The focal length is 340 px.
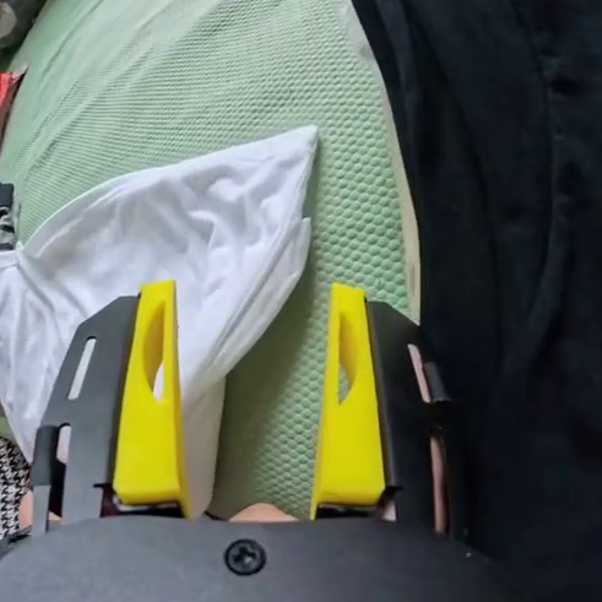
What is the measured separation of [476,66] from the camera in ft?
0.321

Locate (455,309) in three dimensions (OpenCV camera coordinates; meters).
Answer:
(0.054, 0.003, 0.114)

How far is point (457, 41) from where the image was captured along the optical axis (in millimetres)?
99

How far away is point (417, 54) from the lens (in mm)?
111

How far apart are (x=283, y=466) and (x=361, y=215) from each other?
0.610 feet

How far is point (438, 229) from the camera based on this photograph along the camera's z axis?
120 mm

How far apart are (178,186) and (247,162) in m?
0.084

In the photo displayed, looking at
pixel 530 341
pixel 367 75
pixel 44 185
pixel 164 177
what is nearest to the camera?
pixel 530 341

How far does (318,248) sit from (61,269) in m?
0.352

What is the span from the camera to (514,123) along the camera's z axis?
95 millimetres

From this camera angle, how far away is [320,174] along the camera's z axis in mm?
241

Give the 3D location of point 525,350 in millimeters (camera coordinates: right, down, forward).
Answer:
(67, 14, 91)

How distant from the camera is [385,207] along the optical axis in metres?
0.218

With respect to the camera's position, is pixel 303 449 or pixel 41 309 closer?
pixel 303 449

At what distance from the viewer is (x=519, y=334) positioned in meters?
0.092

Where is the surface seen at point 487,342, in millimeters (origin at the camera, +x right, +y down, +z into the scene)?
(60, 13, 103)

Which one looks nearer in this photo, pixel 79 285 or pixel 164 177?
pixel 164 177

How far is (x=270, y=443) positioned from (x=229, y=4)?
0.458m

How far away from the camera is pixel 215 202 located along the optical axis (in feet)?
0.915

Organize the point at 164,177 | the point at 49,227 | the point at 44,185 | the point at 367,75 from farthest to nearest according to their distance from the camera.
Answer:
the point at 44,185
the point at 49,227
the point at 164,177
the point at 367,75

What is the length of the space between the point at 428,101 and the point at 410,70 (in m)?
0.016

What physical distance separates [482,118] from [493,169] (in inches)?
0.74

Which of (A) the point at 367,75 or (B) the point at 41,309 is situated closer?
(A) the point at 367,75
